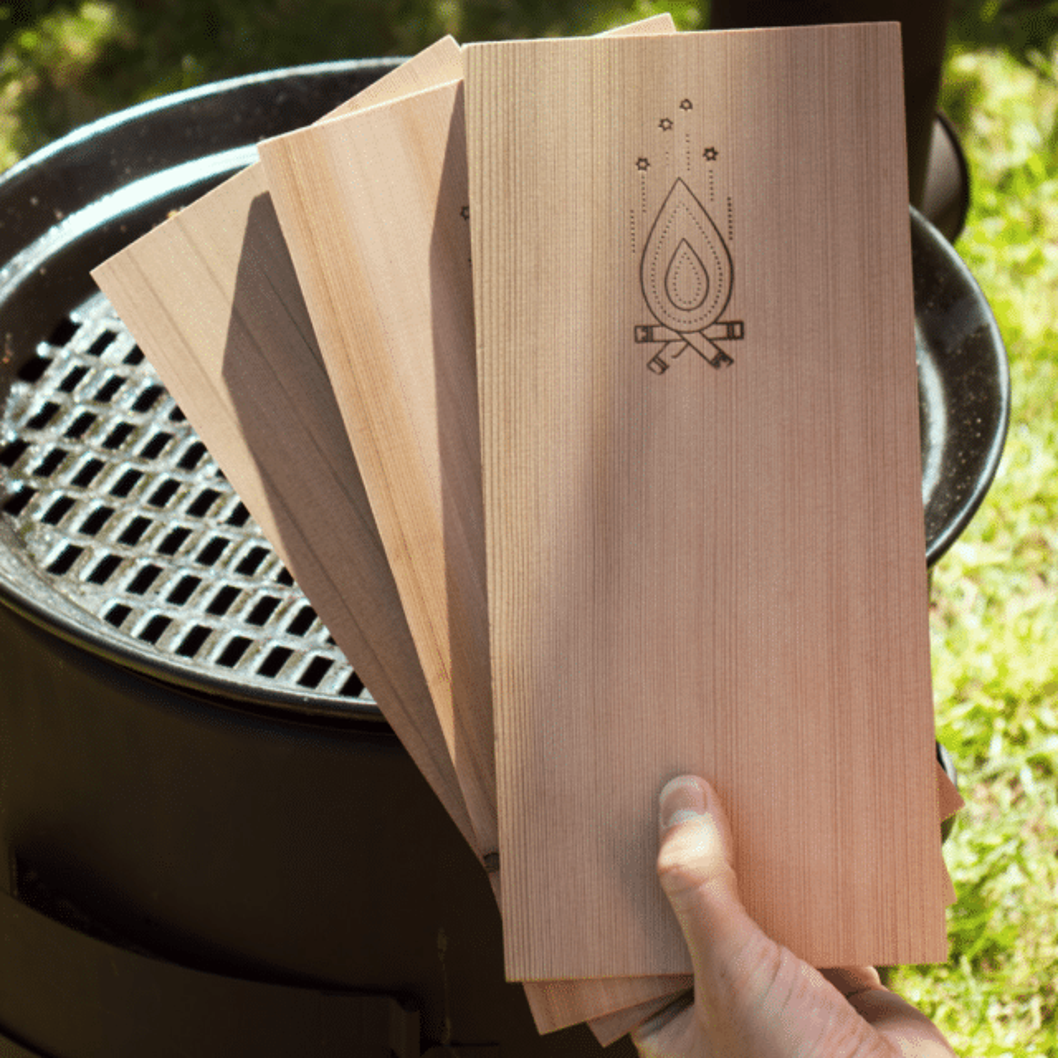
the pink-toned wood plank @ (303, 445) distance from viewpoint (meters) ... 0.613
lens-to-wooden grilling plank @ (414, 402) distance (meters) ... 0.588
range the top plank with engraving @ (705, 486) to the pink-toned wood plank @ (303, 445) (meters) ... 0.134
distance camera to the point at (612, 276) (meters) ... 0.570
